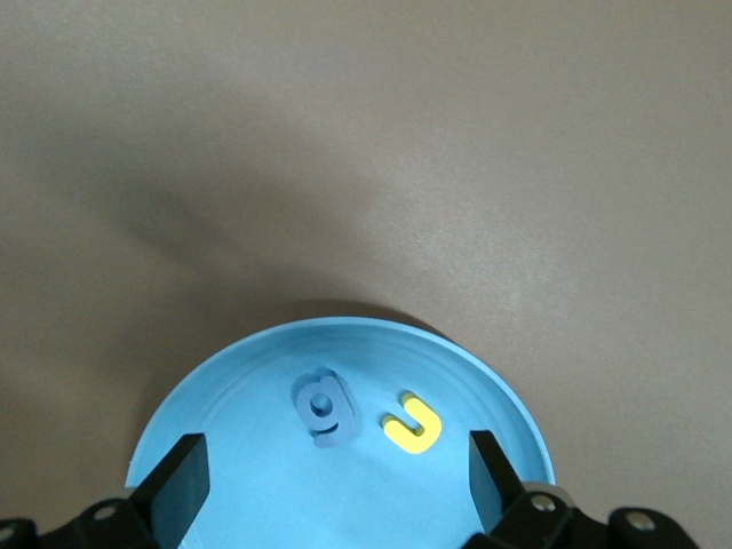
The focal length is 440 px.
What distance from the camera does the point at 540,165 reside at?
0.20 meters

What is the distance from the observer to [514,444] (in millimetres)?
211

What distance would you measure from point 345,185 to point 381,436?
0.12 meters

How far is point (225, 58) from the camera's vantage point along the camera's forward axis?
0.19 m

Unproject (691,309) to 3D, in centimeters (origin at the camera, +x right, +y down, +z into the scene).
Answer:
(16.1, 1.6, 21.9)

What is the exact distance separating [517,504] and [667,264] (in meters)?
0.17

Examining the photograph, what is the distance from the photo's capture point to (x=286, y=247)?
205 mm

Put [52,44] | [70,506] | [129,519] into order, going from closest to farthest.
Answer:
[129,519], [52,44], [70,506]

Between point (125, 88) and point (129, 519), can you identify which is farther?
point (125, 88)

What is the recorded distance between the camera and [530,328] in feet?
0.71

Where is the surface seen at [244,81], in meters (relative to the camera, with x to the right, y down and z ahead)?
(-0.055, -0.086, 0.194)

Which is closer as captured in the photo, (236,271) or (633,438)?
(236,271)

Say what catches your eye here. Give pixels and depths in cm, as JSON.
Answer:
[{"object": "blue plate", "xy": [253, 482], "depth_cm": 21.5}]

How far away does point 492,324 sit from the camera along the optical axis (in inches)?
8.47

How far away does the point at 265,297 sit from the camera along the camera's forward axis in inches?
8.18

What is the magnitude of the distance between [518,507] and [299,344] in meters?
0.12

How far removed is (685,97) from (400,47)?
0.442 feet

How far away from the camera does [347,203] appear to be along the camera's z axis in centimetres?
20.3
